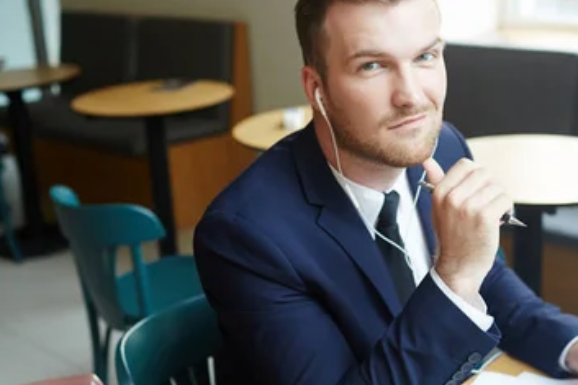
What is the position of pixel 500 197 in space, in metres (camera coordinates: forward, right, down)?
(1.14, 0.26, 0.01)

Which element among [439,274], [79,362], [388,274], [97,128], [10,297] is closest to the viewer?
[439,274]

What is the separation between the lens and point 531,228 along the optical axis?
97.6 inches

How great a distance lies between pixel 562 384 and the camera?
1.31 meters

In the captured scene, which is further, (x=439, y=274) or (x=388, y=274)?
(x=388, y=274)

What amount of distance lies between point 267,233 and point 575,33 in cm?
310

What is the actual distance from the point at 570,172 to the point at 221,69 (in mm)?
2620

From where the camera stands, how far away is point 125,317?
2530mm

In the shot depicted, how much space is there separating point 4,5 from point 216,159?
10.2 feet

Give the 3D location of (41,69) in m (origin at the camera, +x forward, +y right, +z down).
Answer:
(4.88, -1.30, -0.64)

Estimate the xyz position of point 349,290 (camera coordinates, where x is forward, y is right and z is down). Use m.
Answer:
(1.30, 0.08, 0.14)

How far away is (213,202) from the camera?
1.31 m

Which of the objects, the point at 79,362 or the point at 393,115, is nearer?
the point at 393,115

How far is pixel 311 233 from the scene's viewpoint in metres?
1.31

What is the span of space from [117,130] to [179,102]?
106cm

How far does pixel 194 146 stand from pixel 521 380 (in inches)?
132

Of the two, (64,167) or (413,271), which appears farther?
(64,167)

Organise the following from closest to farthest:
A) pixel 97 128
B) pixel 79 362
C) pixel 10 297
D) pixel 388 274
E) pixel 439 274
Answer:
pixel 439 274
pixel 388 274
pixel 79 362
pixel 10 297
pixel 97 128

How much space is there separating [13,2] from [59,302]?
3.61 m

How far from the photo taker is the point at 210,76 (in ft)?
15.7

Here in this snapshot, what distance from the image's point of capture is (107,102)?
3861mm

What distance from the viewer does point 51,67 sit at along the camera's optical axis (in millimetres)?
4944

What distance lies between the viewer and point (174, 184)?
4.49 m
